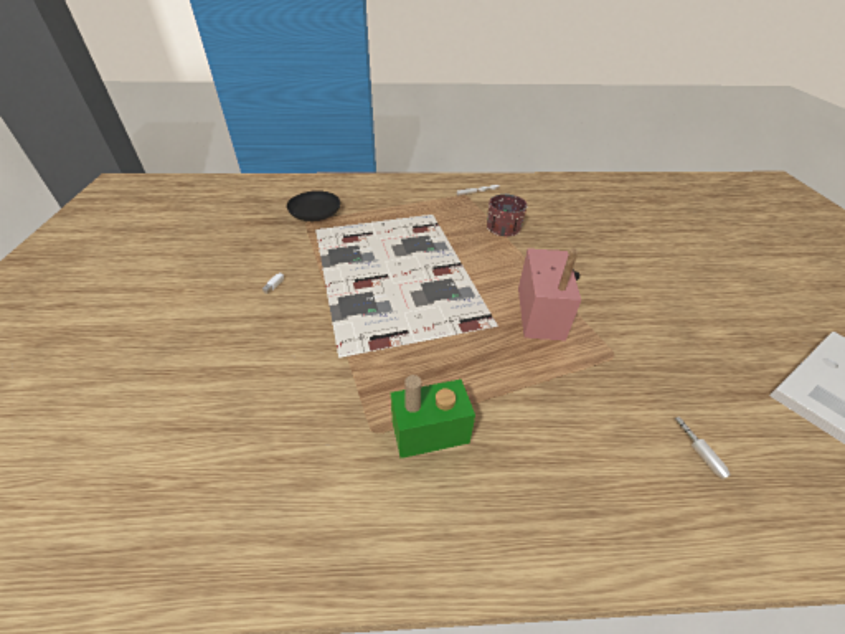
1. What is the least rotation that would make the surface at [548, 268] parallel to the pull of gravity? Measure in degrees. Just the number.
90
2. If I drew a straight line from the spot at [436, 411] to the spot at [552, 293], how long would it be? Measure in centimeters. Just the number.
20.8
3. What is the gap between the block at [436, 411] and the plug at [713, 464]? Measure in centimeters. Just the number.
22.3
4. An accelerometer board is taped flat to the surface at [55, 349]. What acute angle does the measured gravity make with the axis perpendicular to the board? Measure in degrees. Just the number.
0
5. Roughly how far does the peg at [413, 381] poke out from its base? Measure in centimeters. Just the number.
3.7
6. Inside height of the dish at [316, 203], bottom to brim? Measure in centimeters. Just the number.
1.4
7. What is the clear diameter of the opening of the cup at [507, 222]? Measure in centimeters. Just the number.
6.0
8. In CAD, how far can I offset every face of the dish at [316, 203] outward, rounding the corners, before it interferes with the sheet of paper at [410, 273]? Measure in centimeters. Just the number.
1.7
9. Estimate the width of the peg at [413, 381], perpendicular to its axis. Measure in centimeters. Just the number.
1.5
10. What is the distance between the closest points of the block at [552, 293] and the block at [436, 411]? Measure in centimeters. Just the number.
14.2
